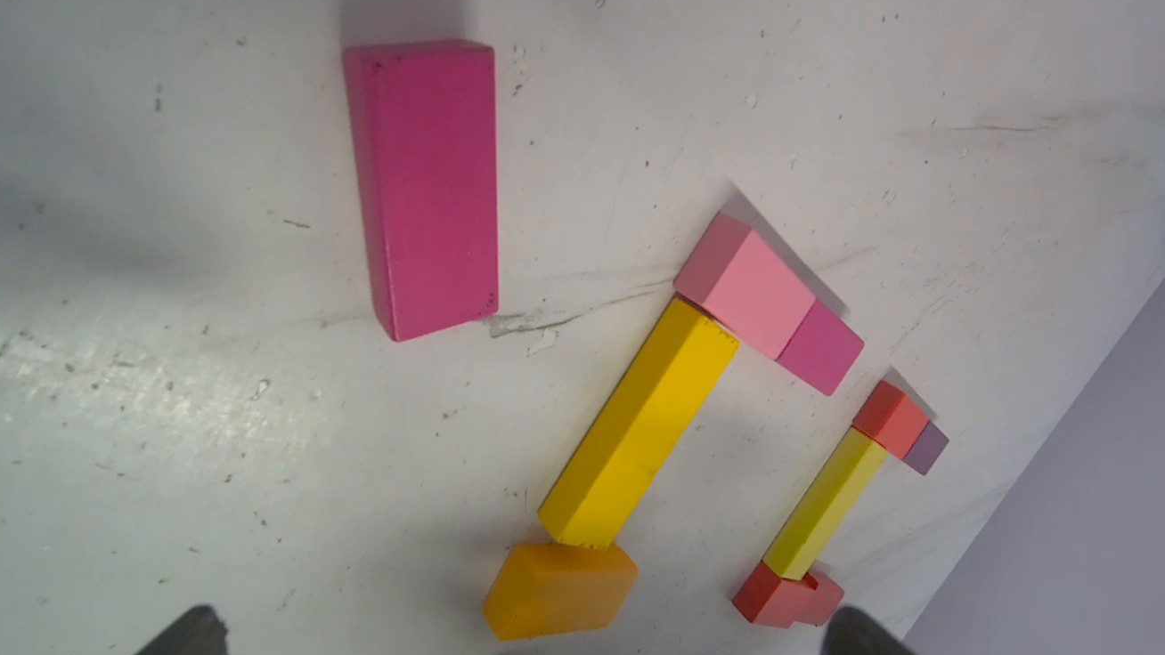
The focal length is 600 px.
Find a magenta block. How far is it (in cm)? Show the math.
Pixel: (427, 190)
Edge pixels: (418, 43), (438, 330)
Size in the image = √((438 − 418)² + (330 − 43)²) = 288 px
Real size ≈ 6.1 cm
Distance = focal length × real size ÷ size in the image = 600 × 6.1 ÷ 288 = 12.7 cm
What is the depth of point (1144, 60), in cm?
34.8
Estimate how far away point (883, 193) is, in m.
0.257
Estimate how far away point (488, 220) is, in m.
0.141
